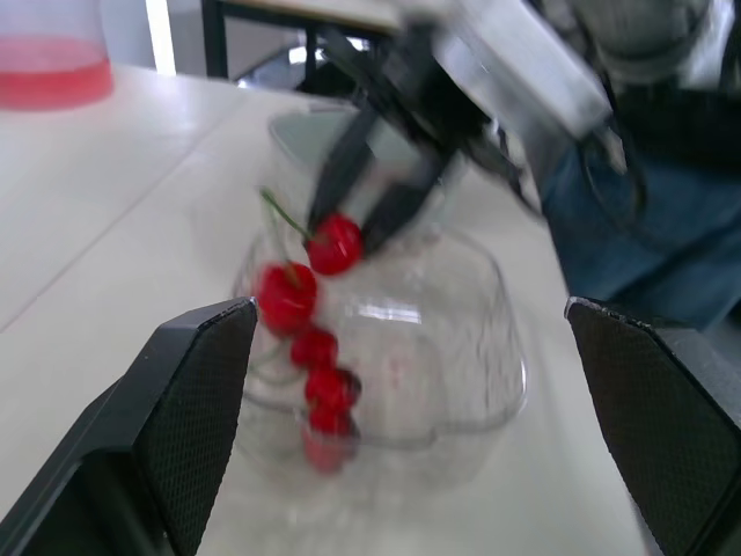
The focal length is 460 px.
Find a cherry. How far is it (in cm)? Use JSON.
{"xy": [336, 246], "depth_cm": 23.5}
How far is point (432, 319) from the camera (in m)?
0.331
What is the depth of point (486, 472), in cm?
24.6
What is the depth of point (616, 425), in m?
0.081
